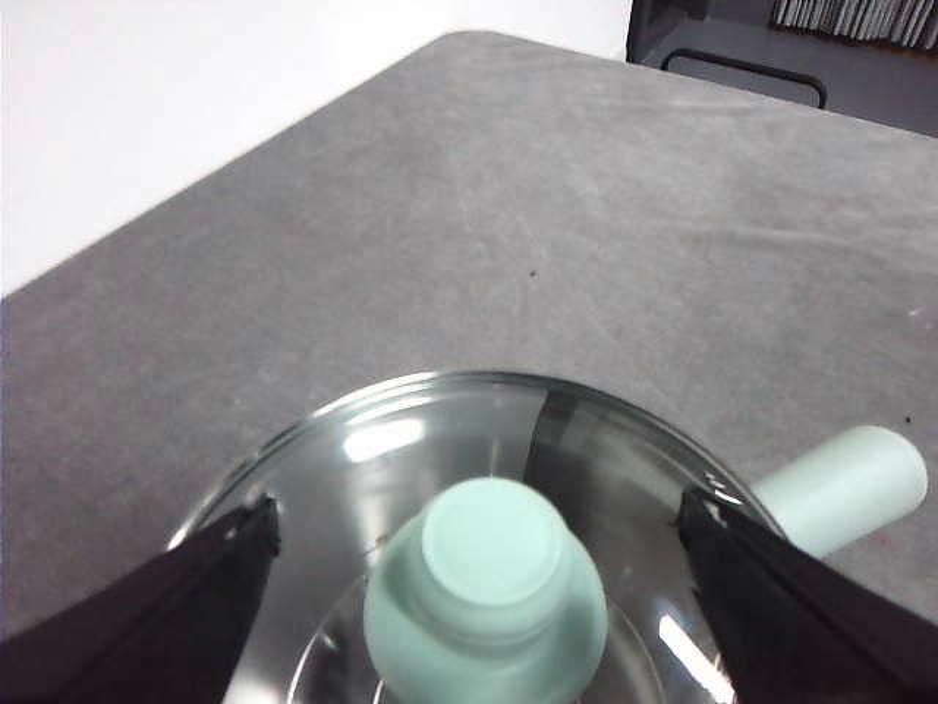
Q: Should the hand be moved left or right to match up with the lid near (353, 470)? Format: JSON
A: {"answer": "left"}
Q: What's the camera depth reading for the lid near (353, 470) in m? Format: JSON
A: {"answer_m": 0.187}
